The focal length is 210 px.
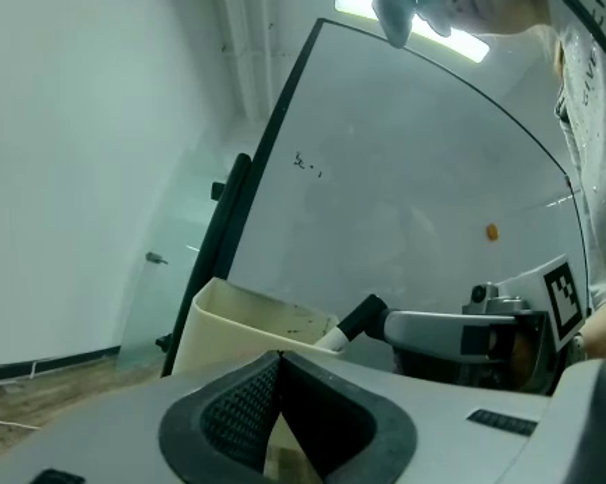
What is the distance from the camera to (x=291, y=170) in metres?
0.29

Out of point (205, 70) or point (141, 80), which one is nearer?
point (141, 80)

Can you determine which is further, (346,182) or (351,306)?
(346,182)

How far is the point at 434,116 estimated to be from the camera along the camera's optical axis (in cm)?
41.2

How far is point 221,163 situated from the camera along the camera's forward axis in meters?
2.65

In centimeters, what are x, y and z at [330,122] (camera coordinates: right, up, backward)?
(4.9, 20.3, -33.3)

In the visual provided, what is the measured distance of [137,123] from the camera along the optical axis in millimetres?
1248

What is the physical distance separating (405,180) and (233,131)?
314.7cm

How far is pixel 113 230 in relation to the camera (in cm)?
125.2

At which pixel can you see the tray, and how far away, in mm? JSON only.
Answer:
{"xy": [238, 313], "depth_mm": 185}

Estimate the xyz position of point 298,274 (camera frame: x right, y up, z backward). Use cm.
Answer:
(-0.6, -4.0, -26.0)

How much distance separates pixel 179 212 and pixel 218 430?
237.6 centimetres

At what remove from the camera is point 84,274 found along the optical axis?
3.369 feet

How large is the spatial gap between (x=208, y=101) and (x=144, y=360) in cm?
302.5

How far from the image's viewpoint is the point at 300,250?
0.27 meters

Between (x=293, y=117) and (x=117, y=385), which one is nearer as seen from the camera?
(x=293, y=117)

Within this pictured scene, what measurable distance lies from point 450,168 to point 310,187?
0.30 m

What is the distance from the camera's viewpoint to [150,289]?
173.2 centimetres
